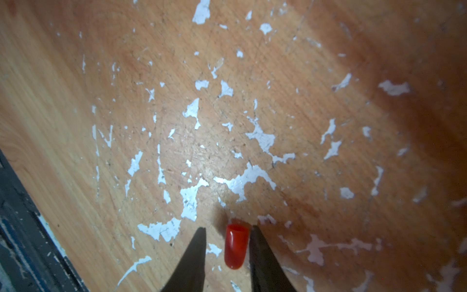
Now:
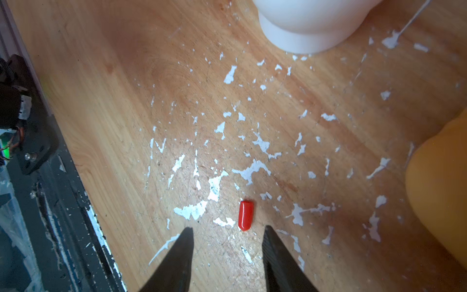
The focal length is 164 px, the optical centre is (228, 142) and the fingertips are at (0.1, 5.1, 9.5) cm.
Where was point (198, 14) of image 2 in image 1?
out of view
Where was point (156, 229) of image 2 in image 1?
[120, 247]
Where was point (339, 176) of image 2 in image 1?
[397, 198]
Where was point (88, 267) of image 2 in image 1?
[55, 276]
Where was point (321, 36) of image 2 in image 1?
out of view
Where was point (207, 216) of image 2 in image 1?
[183, 239]
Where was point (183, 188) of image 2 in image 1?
[146, 199]
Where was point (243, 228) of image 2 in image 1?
[232, 266]
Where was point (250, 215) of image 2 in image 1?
[241, 249]
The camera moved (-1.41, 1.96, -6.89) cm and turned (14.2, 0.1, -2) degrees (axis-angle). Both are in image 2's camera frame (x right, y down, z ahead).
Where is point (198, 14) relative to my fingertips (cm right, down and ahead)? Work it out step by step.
Match in image 1: out of view, so can't triangulate
Depth ≈ 19.5 cm
Right of the camera ≈ -3.6 cm
Down from the camera ≈ -14.2 cm
Offset = (right, down, depth) - fingertips = (-3.6, -14.2, 19.5) - (0.1, 5.1, 9.5) = (-3.7, -19.3, 10.0) cm
If I closed now, would that point be between the fingertips? no
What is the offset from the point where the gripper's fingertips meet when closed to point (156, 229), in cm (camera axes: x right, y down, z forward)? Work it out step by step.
Match in image 1: (120, 247)
Lens distortion: small
Corrected for the turn = (120, 247) rotated by (-14.2, -0.1, 2) degrees = (90, 312)
Shift in y = 312 - 229 = 83 px
Pixels from centre = 312 - 142 = 170 px
Depth = (focal length × move down - pixels from centre × move ahead) / shift = (164 × 1.96 - 170 × (-6.89)) / 83 = (321.44 - (-1171.3)) / 83 = 1492.74 / 83 = 18.0 cm
Right of the camera ≈ -7.9 cm
Down from the camera ≈ 8.9 cm
Offset = (right, down, depth) - fingertips = (-7.9, 8.9, 18.0) - (0.1, 5.1, 9.5) = (-8.0, 3.8, 8.5) cm
If I closed now, would that point be between the fingertips? no
